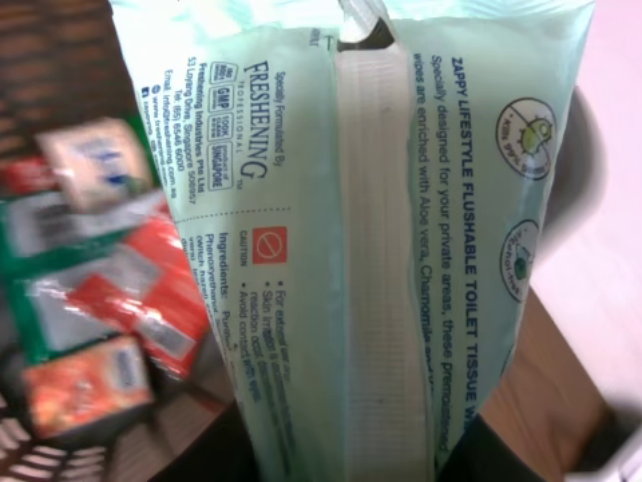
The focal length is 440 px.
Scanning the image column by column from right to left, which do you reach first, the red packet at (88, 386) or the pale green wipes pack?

the pale green wipes pack

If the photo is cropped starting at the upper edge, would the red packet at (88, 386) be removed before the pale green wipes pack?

no

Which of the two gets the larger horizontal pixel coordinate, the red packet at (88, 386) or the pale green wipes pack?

the pale green wipes pack

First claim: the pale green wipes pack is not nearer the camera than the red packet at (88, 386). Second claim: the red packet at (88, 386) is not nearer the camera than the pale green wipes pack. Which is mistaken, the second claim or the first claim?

the first claim

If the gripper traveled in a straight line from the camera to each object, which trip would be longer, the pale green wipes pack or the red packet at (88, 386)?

the red packet

